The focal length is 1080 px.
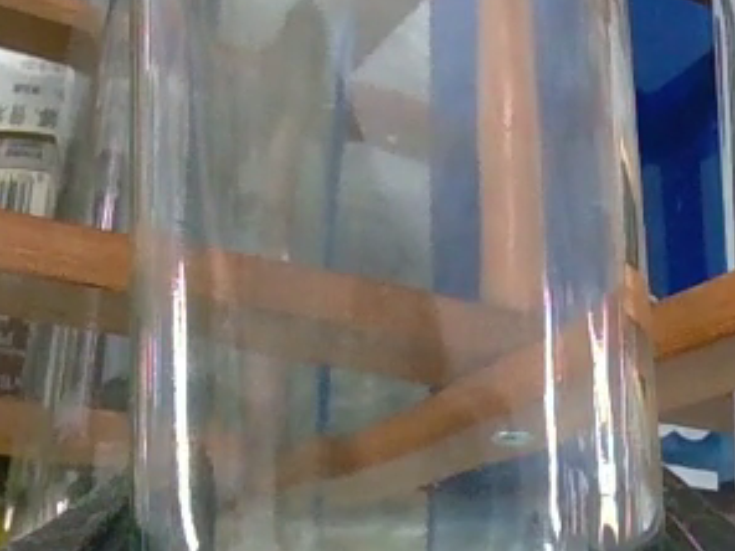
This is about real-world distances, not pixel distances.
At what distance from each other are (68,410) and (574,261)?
13.4 centimetres

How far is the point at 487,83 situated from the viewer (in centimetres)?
11.6

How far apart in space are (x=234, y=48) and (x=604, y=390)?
5.3cm

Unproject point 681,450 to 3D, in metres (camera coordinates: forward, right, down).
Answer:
(0.241, 0.072, 0.040)

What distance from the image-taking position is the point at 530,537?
0.108m

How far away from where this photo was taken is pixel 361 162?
0.113 m

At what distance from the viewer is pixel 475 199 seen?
0.114m

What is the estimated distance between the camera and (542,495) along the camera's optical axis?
0.109 m

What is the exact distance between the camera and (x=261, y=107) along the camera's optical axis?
11.4 cm

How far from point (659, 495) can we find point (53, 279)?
0.276 ft

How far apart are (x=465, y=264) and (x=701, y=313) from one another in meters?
0.045

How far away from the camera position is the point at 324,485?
108mm

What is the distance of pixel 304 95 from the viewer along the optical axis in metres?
0.114

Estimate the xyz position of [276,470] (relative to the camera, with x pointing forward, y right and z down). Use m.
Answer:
(0.108, -0.009, 0.020)

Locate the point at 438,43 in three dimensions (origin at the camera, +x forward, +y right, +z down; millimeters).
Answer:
(116, 8, -24)

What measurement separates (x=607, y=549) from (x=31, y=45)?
0.222 m

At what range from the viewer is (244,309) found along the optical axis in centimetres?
11.1

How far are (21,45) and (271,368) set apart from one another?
20.0cm
